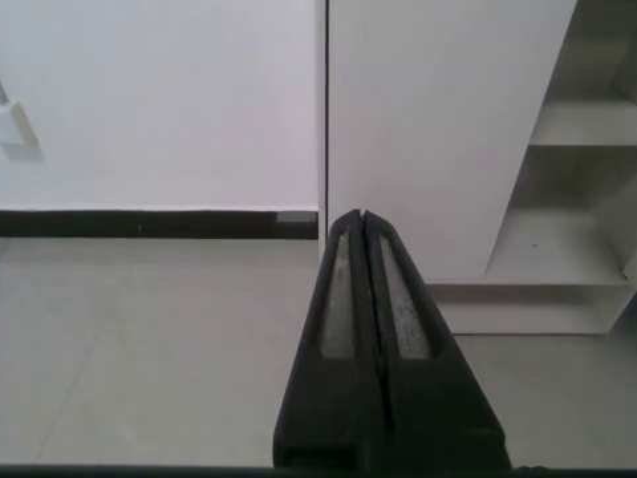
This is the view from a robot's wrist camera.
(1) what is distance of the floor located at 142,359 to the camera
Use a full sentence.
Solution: From where the picture was taken, the floor located at 142,359 is about 672 mm away.
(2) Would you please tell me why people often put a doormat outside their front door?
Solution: A doormat lets people wipe dirt and water off their shoes before they come inside.
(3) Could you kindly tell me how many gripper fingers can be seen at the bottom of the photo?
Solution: There are two gripper fingers.
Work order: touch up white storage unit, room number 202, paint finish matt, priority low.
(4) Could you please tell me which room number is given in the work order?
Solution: Room 202
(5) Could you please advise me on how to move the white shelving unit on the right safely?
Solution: Empty it and lift with help.
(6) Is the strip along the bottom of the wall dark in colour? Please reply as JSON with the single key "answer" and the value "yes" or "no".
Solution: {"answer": "yes"}
